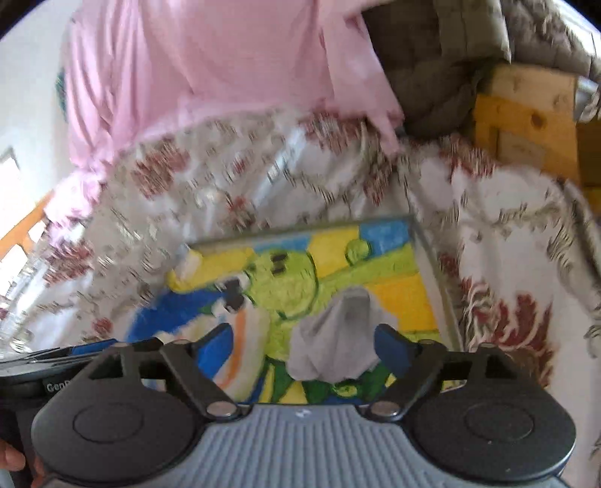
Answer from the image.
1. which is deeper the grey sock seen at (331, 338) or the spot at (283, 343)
Probably the spot at (283, 343).
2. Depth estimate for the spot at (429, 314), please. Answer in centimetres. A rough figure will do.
It's about 26 centimetres away.
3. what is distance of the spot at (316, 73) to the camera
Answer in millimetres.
680 millimetres from the camera.
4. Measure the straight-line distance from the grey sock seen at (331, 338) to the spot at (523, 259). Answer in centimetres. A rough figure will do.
My estimate is 21 centimetres.
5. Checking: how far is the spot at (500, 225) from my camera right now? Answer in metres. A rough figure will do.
I'd say 0.26 metres.
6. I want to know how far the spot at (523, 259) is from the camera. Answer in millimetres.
Somewhere near 220 millimetres.
